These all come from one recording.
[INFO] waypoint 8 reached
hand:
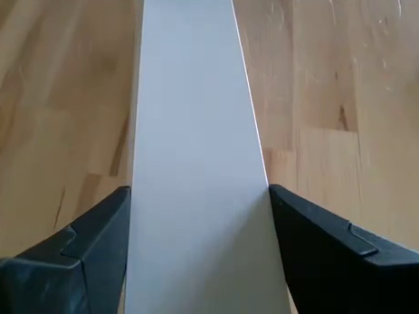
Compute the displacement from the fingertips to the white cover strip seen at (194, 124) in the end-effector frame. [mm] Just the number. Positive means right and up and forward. -3, 26, 14
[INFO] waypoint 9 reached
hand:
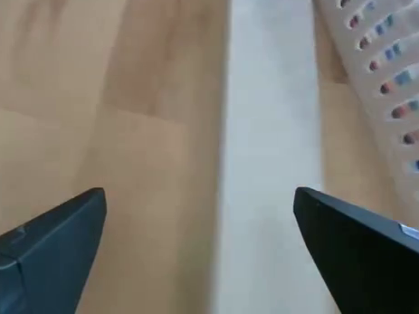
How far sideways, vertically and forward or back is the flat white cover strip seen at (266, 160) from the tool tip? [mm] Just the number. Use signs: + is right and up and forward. 35, 0, 40
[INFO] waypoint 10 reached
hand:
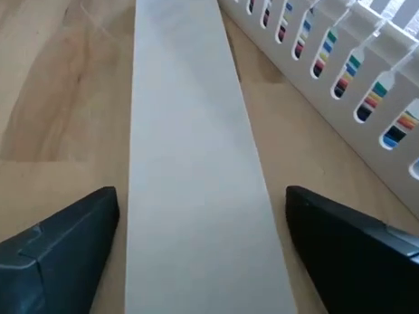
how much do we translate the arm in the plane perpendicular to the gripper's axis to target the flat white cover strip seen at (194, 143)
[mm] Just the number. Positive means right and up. -3, 19
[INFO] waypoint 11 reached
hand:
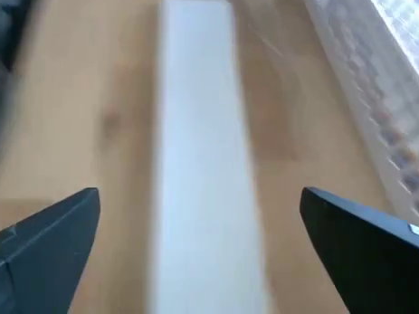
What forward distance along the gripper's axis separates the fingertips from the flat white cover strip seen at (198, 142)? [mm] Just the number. 69
